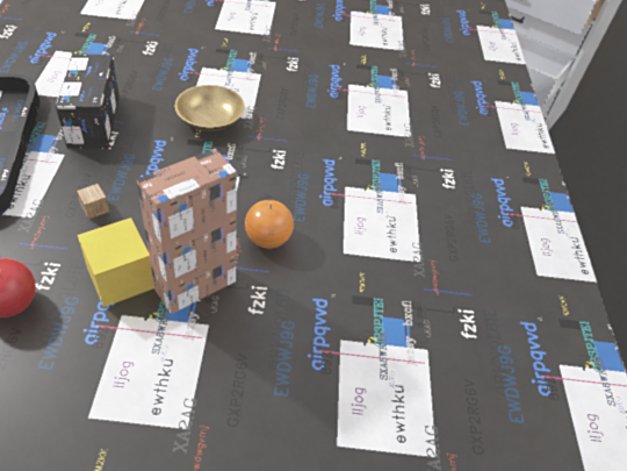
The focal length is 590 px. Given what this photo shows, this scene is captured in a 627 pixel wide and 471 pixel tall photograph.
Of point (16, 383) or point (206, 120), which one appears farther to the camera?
point (206, 120)

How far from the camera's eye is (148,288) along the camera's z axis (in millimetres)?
692

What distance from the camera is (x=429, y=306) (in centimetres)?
72.3

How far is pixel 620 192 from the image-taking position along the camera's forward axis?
6.810 feet

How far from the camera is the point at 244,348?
65.8 cm

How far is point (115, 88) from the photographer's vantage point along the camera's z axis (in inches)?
35.29

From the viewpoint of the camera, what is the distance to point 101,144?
2.753 ft

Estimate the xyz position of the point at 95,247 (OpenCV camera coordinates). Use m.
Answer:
(-0.243, 0.013, 0.651)

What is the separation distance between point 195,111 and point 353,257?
35.9cm

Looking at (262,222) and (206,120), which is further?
(206,120)

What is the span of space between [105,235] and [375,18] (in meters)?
0.754

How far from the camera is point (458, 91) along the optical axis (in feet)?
3.377

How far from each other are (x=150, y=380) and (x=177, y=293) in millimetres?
97

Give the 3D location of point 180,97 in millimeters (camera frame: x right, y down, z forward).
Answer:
(-204, -212, 898)

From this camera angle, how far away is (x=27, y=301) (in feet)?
2.088

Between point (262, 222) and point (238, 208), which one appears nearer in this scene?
point (262, 222)

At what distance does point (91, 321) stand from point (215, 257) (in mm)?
159
